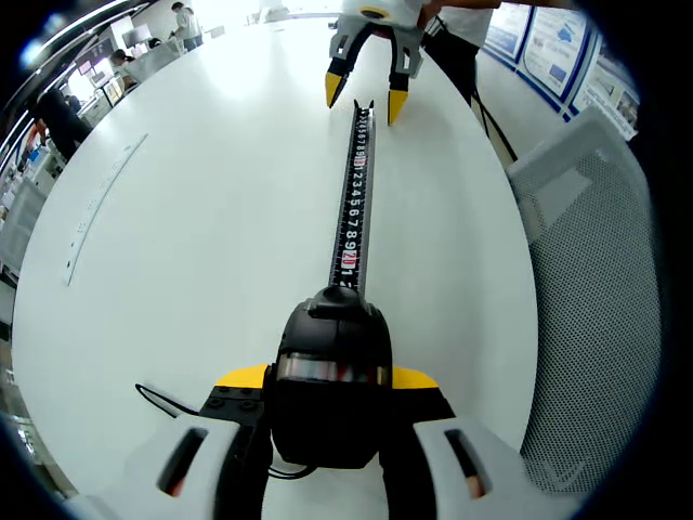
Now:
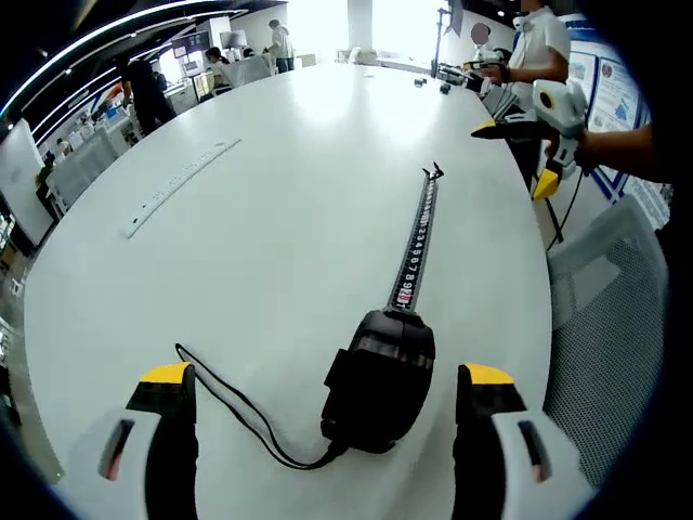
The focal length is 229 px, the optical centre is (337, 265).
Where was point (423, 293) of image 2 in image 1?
[373, 249]
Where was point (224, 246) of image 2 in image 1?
[149, 260]
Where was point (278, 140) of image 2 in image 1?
[186, 120]
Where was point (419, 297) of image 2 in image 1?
[369, 256]
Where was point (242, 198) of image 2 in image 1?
[156, 198]
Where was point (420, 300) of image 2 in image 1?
[371, 260]
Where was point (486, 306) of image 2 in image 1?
[453, 247]
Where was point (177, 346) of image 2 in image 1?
[137, 386]
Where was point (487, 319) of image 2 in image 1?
[458, 262]
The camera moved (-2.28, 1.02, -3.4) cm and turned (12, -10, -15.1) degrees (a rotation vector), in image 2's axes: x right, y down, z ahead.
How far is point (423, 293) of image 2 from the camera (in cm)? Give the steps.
Match in image 1: (373, 249)
Lens distortion: small
With the camera's turn undone = (373, 249) rotated by (-12, 10, 15.1) degrees = (413, 313)
Parallax in y = 313 - 293 = 20 px
Pixels from centre = 313 - 265 = 48 px
Depth = (focal length * move down - pixels from centre * move ahead) / parallax = (229 * 1.02 - 48 * (-3.4)) / 20 = (233.58 - (-163.2)) / 20 = 396.78 / 20 = 19.8 cm
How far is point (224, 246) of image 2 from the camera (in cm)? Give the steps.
Match in image 1: (149, 260)
Lens distortion: too large to triangulate
Depth by eye: about 22.8 cm
